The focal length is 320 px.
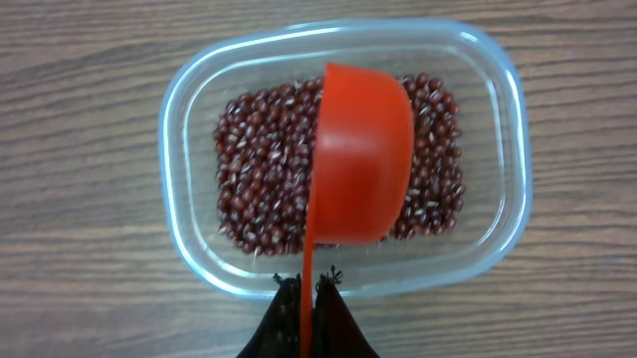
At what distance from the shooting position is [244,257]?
211 mm

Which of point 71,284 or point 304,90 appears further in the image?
point 71,284

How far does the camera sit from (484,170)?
0.211 meters

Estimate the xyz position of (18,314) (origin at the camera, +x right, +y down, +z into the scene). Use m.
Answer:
(-0.196, 0.090, 0.211)

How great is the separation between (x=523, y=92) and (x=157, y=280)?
27.0 cm

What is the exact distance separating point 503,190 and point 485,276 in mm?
58

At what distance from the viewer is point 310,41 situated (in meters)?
0.208

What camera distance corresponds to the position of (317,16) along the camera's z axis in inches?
8.26

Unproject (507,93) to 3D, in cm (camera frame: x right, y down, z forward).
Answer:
(12.5, -5.5, 21.0)

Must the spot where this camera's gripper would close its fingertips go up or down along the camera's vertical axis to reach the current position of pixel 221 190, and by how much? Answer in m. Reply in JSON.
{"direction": "up", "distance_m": 0.028}

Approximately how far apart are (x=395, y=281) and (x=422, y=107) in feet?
0.371

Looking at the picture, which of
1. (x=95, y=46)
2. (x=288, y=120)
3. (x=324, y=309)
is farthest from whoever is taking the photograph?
(x=95, y=46)

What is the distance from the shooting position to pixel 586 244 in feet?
0.695

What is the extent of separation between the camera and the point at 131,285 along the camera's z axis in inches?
8.32

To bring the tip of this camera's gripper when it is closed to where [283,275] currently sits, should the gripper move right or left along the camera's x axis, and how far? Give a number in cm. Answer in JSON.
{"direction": "left", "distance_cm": 2.1}

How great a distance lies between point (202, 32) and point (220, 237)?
0.441ft

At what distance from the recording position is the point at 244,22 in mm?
210

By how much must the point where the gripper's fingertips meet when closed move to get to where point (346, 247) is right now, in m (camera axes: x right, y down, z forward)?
(0.020, 0.011, 0.117)

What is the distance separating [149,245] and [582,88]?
0.994 feet

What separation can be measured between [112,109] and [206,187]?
8.0 cm

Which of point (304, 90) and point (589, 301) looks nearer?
point (304, 90)

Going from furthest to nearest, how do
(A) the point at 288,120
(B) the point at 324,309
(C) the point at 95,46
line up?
(C) the point at 95,46 → (A) the point at 288,120 → (B) the point at 324,309

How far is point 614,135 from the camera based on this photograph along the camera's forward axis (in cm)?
21.1

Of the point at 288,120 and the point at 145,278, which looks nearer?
the point at 288,120

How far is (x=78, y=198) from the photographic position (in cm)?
21.0

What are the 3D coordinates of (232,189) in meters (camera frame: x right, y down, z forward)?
(-0.044, 0.006, 0.171)

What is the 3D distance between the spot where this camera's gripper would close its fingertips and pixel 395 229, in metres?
0.094
